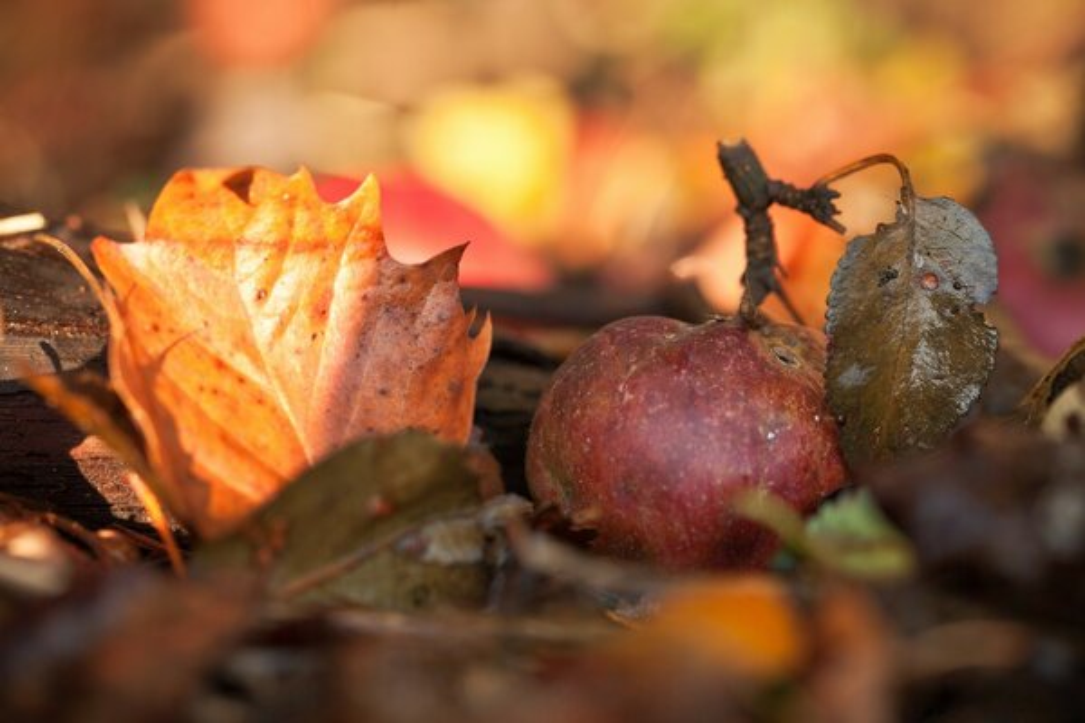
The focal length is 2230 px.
Operator: Can you tell how far the green leaf near (375, 526) is from the camera? Use a full sentence.
Robot: The camera sees the green leaf near (375, 526) at a depth of 0.353 m.
Operator: Estimate how far the green leaf near (375, 526) lies from the orange maple leaf near (277, 337) in the physical scene. Use a full sentence.
Robot: The straight-line distance between the orange maple leaf near (277, 337) and the green leaf near (375, 526) is 0.057 m.
Operator: So how far away from us is the small stick near (762, 225) in this picture? Use a full sentence.
Robot: The small stick near (762, 225) is at a depth of 0.440 m.
Operator: Could you figure out which of the spot at (995, 452) and the apple near (686, 436) is farther away? Use a full sentence.
Robot: Between the spot at (995, 452) and the apple near (686, 436), the greater distance from the camera belongs to the apple near (686, 436).
Operator: How much distance separates the camera from the spot at (774, 441)? Use a full sentence.
Robot: Seen from the camera, the spot at (774, 441) lies at a depth of 0.385 m.
Operator: Depth reading at the orange maple leaf near (277, 337)? Use a full sentence.
Robot: The distance from the camera to the orange maple leaf near (277, 337) is 0.397 m.
Operator: Find the depth of the spot at (1040, 537). Use a full sentence.
Robot: In camera coordinates, the spot at (1040, 537) has a depth of 0.317 m.
